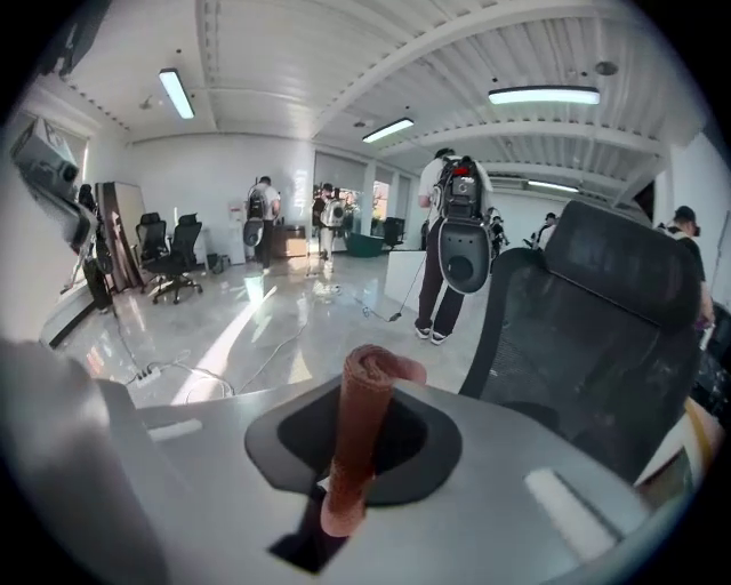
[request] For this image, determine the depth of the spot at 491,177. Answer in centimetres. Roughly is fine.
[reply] Approximately 371 centimetres.
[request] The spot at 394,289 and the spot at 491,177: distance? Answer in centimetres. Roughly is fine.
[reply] Approximately 474 centimetres.
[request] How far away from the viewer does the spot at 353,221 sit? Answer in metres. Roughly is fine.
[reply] Approximately 4.75 metres.
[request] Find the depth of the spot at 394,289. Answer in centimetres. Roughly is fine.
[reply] Approximately 228 centimetres.
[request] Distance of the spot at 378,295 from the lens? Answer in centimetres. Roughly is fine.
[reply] Approximately 234 centimetres.
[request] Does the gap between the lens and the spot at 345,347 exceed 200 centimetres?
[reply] No.
